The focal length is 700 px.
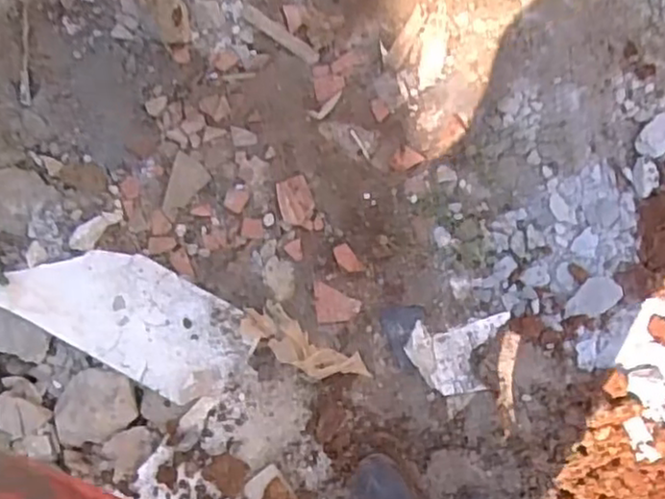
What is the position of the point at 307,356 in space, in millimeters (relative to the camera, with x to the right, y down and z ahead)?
(-43, 179, 1165)

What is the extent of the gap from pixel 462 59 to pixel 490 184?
0.692 feet

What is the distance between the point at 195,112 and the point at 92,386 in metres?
0.483

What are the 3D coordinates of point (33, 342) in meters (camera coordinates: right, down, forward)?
(-0.489, 0.153, 1.147)

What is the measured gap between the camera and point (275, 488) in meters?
1.137

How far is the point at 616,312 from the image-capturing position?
1.157 meters

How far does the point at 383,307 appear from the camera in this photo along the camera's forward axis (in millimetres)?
1186

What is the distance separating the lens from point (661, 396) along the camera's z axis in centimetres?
114.0

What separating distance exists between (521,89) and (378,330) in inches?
18.16

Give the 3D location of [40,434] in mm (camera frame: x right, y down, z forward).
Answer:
(-479, 303, 1138)

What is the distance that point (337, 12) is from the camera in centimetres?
121.7

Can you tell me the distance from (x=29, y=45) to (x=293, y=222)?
0.511 meters

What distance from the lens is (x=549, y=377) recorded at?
115.0cm

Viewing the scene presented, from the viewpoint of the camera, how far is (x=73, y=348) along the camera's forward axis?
1163 mm

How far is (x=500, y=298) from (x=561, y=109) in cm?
32.5

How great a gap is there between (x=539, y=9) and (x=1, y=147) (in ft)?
2.949

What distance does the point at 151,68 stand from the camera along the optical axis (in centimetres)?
119.8

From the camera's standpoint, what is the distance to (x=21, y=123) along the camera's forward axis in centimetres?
116.8
